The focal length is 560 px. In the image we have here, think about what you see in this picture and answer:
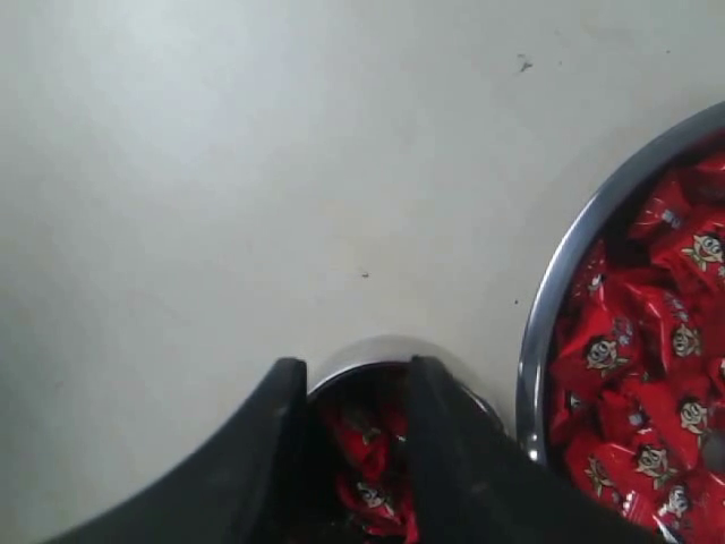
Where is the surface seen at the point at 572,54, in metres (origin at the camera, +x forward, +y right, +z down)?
(0.241, 0.091, -0.083)

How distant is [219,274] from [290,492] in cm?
15.5

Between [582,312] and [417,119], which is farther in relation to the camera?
[417,119]

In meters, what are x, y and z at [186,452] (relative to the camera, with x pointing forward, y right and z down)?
(0.235, -0.073, 0.086)

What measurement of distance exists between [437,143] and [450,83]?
0.089ft

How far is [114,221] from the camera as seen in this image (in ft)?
0.820

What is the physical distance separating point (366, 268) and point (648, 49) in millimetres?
151

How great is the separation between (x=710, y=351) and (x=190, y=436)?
0.677 feet

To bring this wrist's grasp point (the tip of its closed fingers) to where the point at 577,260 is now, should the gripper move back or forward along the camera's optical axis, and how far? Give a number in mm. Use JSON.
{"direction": "forward", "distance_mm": 76}

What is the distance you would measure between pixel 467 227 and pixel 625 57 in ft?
0.323

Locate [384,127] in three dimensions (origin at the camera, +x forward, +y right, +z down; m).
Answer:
(0.244, 0.010, -0.053)

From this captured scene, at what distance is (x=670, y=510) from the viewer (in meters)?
0.201

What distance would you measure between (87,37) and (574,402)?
0.861ft

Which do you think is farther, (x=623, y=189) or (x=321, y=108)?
(x=321, y=108)

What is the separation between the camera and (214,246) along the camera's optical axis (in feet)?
0.802

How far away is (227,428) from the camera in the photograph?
0.087 meters

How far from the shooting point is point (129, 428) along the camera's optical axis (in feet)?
0.782

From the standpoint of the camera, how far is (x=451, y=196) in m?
0.238

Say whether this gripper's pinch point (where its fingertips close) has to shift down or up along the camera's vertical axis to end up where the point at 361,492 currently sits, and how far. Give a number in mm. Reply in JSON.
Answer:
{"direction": "down", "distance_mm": 52}

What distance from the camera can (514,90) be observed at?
241 millimetres

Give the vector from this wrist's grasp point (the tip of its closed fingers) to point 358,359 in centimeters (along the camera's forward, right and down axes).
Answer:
(11.3, 0.0, 1.5)

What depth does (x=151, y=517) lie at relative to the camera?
0.063m

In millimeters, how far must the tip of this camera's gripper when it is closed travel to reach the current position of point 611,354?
116

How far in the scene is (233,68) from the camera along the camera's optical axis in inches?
9.98
